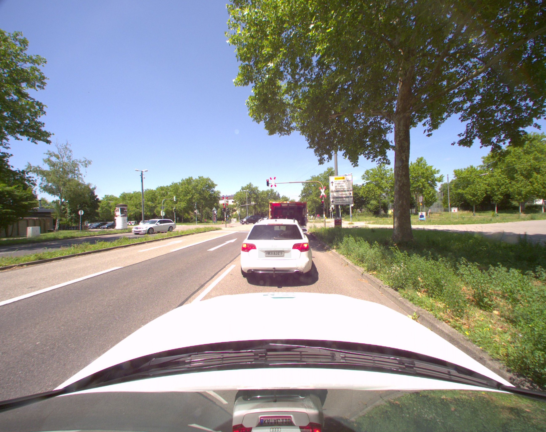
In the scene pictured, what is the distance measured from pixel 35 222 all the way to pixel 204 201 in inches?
1542

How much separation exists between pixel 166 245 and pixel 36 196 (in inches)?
1020

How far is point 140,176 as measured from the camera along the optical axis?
37.5 metres

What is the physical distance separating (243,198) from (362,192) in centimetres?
3976

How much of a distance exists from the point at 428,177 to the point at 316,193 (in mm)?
28179

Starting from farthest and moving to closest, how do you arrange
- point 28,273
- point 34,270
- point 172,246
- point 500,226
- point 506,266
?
point 500,226, point 172,246, point 34,270, point 28,273, point 506,266

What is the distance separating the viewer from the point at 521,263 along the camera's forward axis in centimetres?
511

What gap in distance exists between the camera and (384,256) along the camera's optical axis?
5229 millimetres

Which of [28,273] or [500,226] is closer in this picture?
[28,273]

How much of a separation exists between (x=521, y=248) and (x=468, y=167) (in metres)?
57.4

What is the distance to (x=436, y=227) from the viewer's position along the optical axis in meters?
17.9

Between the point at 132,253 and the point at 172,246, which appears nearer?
the point at 132,253

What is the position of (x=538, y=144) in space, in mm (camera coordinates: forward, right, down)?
(38857, 49702, -13138)

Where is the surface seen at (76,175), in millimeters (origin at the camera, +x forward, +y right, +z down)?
(32536, -31869, -6159)

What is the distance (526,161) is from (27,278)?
212ft

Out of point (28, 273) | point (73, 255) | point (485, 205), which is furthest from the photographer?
point (485, 205)

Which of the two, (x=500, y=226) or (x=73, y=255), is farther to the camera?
(x=500, y=226)

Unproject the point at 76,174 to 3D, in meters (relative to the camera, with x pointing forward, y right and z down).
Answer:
(31.23, -30.57, -6.04)

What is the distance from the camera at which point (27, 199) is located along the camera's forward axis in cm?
2276

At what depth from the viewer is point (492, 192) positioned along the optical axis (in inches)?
1150

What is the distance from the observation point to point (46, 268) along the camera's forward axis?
648 cm

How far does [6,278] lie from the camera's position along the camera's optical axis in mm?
5455

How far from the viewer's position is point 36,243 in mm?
14034
